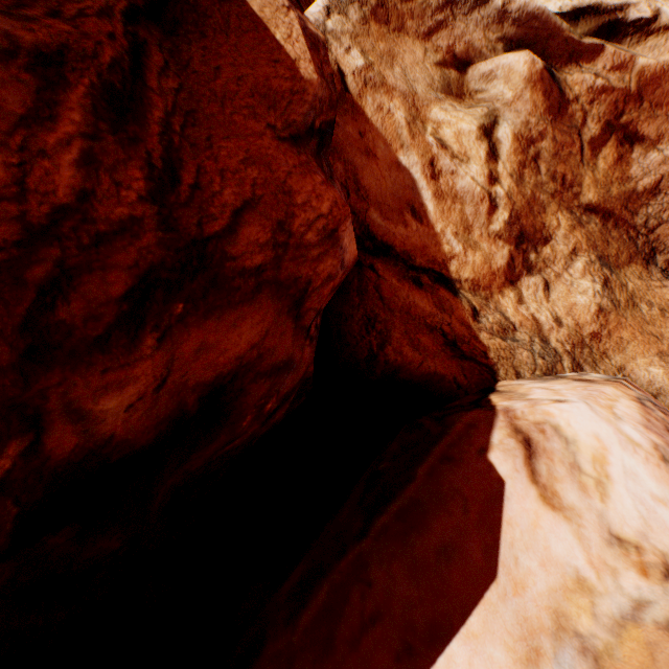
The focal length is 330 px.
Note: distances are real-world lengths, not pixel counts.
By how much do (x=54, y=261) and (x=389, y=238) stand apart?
5985mm

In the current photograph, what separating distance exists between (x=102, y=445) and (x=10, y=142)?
218 centimetres

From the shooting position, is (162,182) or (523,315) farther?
(523,315)

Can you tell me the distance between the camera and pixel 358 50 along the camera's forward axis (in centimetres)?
677

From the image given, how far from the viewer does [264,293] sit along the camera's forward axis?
3549 millimetres

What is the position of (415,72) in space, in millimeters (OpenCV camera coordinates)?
(1762, -5697, 7277)

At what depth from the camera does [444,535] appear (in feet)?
13.1

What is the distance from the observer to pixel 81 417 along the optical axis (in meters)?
2.51

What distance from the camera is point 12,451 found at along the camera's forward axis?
7.18ft

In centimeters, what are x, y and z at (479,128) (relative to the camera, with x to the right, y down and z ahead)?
(314, -448, 727)

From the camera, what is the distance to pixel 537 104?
23.9 ft

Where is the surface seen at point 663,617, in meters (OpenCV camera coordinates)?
(3.18, 2.74, 3.24)

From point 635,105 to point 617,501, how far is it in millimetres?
8722

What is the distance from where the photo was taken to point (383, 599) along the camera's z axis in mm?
3561

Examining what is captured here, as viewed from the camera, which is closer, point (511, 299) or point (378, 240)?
point (378, 240)

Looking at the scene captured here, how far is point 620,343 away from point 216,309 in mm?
9476

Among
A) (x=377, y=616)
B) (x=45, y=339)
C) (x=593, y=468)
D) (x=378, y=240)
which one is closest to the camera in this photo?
(x=45, y=339)

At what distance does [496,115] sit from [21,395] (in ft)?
29.9

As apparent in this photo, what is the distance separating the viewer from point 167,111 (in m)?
3.00

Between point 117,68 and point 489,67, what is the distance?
7945 millimetres

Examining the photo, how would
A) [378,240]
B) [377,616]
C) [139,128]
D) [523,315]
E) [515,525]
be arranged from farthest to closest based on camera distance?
[523,315]
[378,240]
[515,525]
[377,616]
[139,128]

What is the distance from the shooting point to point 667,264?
8742 mm

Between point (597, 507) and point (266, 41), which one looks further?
point (597, 507)
